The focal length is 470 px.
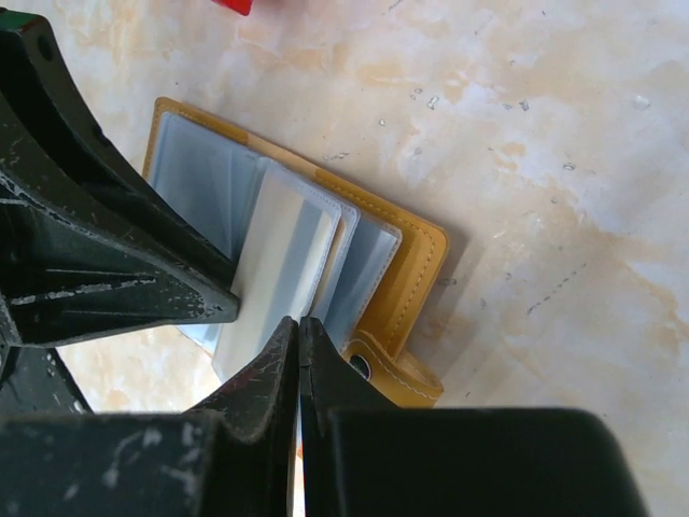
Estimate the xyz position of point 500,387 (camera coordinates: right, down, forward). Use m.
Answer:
(0.049, 0.040, 0.149)

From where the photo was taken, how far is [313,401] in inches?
3.22

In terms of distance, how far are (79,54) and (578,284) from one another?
0.290 meters

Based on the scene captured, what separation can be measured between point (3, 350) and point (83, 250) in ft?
0.824

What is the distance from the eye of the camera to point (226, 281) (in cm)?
19.0

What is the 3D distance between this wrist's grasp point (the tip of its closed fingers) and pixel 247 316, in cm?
4.0

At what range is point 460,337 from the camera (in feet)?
0.507

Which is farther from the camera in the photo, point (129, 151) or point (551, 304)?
point (129, 151)

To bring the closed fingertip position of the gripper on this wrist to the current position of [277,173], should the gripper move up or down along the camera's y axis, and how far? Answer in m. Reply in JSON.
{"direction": "up", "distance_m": 0.052}

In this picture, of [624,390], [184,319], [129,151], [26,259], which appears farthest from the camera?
[129,151]

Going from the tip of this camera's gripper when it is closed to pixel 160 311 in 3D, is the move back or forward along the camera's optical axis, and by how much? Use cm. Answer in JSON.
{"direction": "forward", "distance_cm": 2.7}

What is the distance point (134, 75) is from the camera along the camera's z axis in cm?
23.9

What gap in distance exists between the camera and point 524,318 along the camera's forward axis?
14.4 cm

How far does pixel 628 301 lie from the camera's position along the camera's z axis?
0.129 metres

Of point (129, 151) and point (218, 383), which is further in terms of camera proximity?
point (129, 151)

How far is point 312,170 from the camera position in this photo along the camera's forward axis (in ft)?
0.582

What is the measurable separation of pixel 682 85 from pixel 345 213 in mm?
92

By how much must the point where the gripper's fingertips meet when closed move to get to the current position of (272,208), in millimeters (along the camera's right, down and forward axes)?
(-13, -40, 21)

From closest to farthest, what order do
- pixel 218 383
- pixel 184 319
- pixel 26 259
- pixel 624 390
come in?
pixel 624 390, pixel 26 259, pixel 184 319, pixel 218 383

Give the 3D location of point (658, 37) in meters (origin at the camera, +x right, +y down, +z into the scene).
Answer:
(0.079, -0.056, 0.122)

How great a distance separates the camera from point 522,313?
144 millimetres

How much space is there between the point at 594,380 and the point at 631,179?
2.21 inches

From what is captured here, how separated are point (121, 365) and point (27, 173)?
0.552ft

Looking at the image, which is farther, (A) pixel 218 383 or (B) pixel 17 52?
(A) pixel 218 383

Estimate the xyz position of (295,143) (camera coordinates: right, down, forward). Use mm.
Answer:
(-20, -46, 185)

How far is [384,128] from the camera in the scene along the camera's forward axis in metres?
0.164
